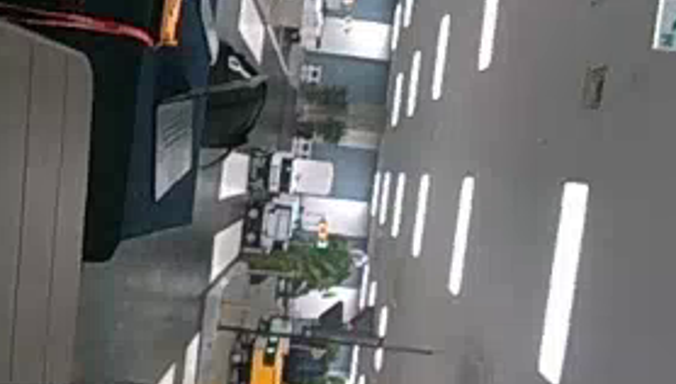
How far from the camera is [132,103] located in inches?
41.73

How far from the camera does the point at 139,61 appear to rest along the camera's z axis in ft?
3.487

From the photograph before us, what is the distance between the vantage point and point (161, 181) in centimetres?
124.8

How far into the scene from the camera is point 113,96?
106.8 cm

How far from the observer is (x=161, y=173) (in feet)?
4.069

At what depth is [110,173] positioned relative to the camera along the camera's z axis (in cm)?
106.8

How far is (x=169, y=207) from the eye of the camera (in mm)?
1346
